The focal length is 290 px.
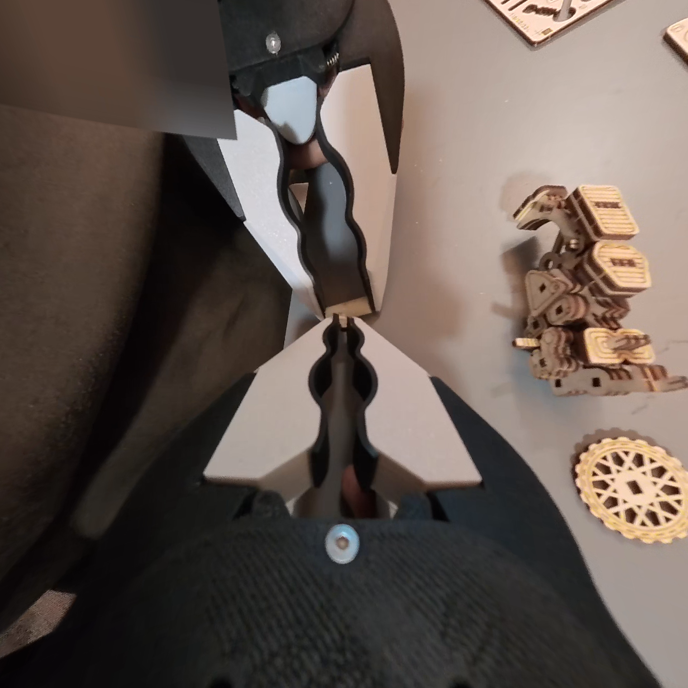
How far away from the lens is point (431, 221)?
0.17 metres

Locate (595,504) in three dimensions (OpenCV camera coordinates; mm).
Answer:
(91, 58, 105)

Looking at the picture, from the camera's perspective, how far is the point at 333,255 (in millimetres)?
182

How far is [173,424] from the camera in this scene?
169mm

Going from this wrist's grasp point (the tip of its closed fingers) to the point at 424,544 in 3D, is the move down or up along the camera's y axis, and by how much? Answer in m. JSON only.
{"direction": "down", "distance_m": 0.049}

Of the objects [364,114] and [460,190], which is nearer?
[364,114]

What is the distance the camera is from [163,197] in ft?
0.55

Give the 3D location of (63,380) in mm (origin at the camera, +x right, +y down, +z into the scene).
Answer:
(-107, 14, 110)

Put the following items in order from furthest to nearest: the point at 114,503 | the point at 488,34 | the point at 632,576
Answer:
the point at 488,34, the point at 114,503, the point at 632,576

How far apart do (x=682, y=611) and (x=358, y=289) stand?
0.565 feet

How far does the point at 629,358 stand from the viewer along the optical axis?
0.09m

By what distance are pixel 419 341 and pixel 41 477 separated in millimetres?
168

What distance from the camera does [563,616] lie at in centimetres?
4.2

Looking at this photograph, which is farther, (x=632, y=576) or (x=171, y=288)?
(x=171, y=288)

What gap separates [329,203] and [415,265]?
0.08 metres

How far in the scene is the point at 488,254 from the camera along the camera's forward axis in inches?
5.83

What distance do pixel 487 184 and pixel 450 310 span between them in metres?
0.08

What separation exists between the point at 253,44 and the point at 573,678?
0.602 ft

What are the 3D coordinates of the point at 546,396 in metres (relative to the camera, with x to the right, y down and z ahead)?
(0.086, 0.022, 0.122)

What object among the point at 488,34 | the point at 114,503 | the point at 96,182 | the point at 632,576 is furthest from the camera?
the point at 488,34

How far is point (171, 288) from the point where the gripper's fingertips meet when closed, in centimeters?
10.1

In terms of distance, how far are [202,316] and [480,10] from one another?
277mm

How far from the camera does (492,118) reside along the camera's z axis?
0.557ft

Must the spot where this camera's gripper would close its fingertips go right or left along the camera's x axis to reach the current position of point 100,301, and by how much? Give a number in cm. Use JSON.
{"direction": "left", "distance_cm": 10.0}

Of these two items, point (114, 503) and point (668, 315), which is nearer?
point (668, 315)

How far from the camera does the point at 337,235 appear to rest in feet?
0.61

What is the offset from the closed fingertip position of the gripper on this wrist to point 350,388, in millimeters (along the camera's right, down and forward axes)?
(3, 38, 0)
